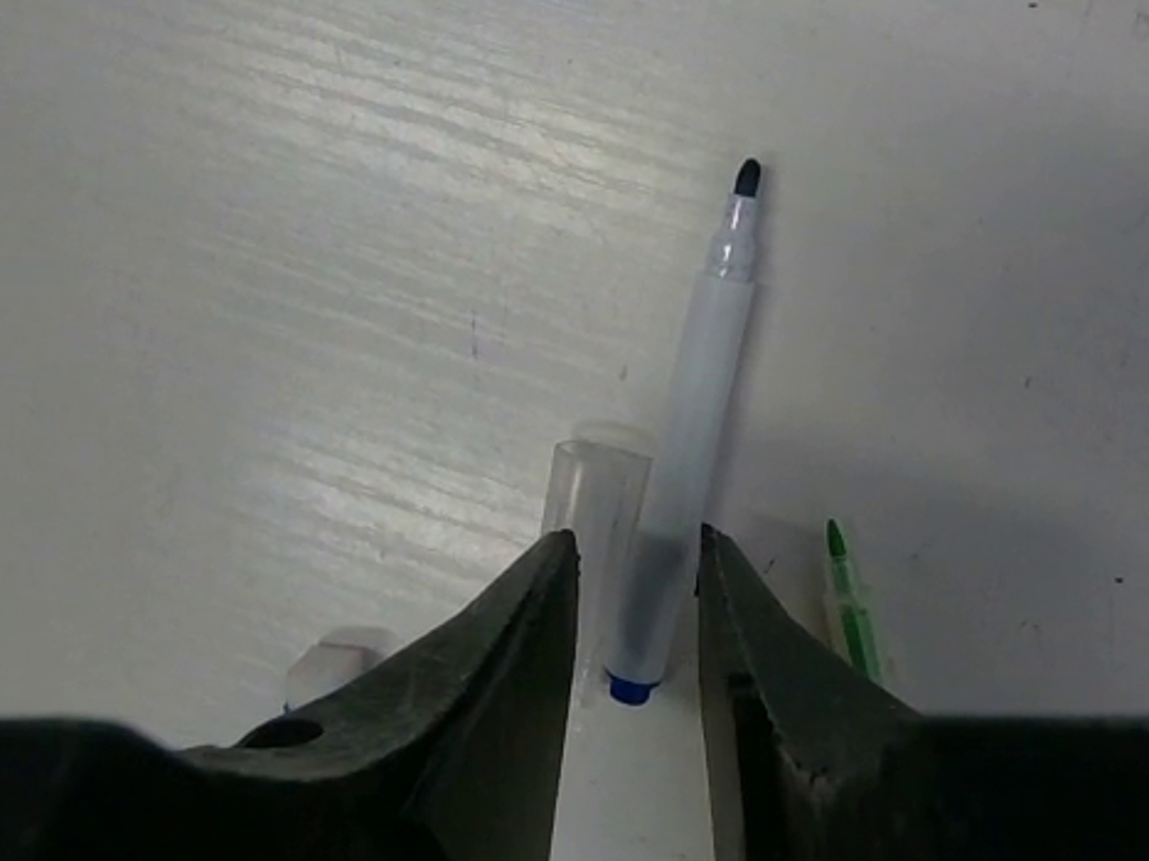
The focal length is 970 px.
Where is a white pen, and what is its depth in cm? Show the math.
Location: (663, 559)
Edge pixels: (627, 701), (759, 166)
Apparent span = √((759 - 627)² + (701 - 166)²) = 551 px
Real span ≈ 9.0 cm
Distance from the camera = focal length · real span / apparent span = 970 · 9.0 / 551 = 15.8 cm
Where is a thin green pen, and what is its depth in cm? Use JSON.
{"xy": [842, 591], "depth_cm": 15.7}
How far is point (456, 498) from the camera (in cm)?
16.1
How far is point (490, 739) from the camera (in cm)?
8.6
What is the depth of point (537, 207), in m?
0.15
